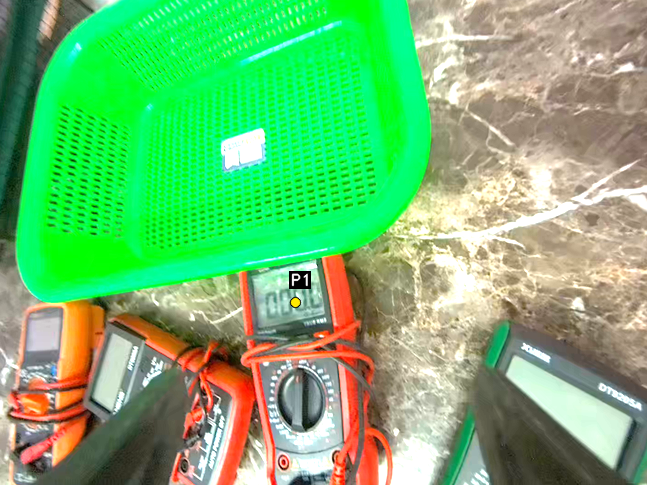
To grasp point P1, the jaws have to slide left.
